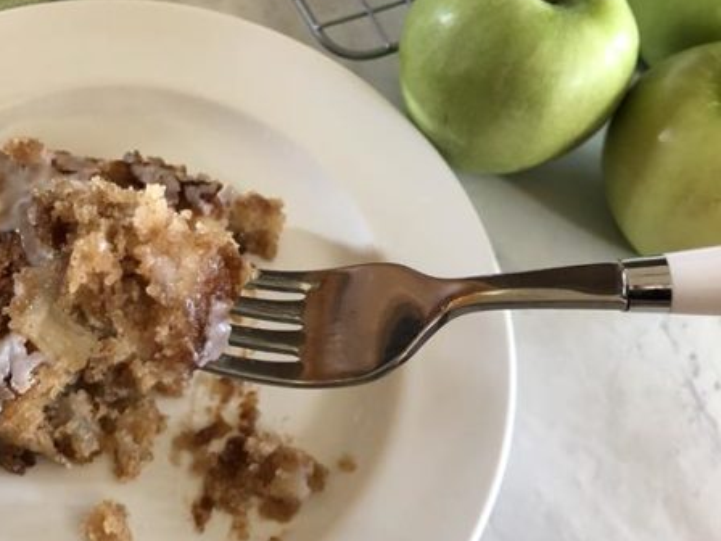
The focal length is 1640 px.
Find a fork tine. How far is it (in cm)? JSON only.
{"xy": [258, 369], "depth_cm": 46.5}
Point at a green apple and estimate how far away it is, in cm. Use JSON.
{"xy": [515, 53], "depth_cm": 49.0}
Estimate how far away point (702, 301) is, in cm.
43.4
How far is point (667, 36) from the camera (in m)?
0.542
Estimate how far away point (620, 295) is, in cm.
44.6
